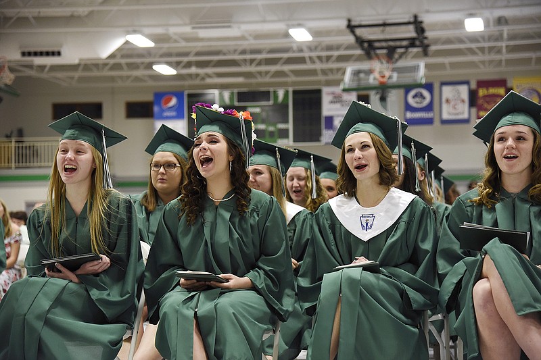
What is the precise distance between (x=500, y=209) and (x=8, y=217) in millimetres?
5590

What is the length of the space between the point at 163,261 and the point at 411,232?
1480 millimetres

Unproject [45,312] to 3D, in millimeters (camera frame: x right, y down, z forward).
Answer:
(-1214, 716, 3469)

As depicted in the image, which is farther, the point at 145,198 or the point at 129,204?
the point at 145,198

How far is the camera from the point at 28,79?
21.5 m

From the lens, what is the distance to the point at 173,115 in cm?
1795

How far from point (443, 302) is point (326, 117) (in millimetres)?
13640

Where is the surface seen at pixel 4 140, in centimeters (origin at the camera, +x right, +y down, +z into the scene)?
(-849, -125, 2050)

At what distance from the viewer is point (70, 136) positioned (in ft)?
12.9

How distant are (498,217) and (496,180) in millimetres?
281

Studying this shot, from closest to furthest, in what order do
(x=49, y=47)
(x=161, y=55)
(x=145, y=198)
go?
(x=145, y=198)
(x=49, y=47)
(x=161, y=55)

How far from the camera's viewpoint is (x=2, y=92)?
19562 mm

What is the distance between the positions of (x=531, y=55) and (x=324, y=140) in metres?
6.06

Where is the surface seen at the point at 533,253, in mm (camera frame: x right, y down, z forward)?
(1483, 416, 3627)

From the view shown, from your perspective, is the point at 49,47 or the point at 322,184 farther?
the point at 49,47

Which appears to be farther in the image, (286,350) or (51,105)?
(51,105)

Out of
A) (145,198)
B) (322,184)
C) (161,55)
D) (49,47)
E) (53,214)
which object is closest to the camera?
(53,214)

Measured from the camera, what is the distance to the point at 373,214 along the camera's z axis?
3898mm

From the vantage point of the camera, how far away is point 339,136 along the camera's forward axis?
4.26 meters

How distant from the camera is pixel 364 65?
51.3 ft

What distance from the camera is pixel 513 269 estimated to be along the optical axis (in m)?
3.19

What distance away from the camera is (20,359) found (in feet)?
11.2

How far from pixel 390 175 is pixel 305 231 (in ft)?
3.99
